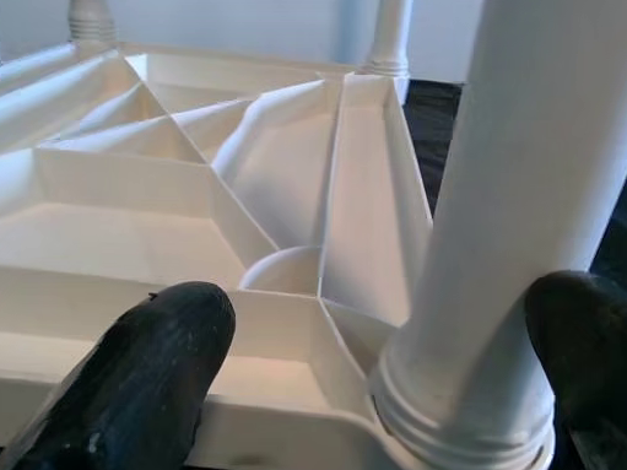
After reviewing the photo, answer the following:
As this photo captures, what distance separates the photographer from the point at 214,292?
0.098 meters

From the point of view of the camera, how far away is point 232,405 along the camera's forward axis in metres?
0.118

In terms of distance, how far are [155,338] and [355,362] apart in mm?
70

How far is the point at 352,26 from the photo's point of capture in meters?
0.606

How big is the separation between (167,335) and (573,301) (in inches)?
2.51

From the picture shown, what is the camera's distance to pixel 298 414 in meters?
0.117

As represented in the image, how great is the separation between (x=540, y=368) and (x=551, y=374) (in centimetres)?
1.5

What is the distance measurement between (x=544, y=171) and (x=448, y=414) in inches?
2.14

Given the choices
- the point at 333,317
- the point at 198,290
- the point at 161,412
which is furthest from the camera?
the point at 333,317

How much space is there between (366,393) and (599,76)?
8.4 cm

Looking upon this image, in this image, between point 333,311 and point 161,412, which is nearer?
point 161,412

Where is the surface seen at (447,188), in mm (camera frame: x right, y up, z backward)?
(27, 9, -100)

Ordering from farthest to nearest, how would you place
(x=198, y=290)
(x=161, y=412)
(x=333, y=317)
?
(x=333, y=317), (x=198, y=290), (x=161, y=412)

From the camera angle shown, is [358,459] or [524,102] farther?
[358,459]

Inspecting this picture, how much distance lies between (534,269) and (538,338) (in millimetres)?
14

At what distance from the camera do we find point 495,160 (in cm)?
8.9

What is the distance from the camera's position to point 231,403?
0.387ft

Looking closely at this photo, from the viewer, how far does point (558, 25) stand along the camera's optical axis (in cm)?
7.8

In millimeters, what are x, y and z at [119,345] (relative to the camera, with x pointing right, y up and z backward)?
(-26, -15, -68)

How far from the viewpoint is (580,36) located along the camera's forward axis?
0.077m

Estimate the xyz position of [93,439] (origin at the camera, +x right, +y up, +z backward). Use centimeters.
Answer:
(-2.5, -2.4, -5.7)

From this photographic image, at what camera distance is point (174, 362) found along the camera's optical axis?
73 mm

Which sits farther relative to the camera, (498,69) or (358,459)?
(358,459)
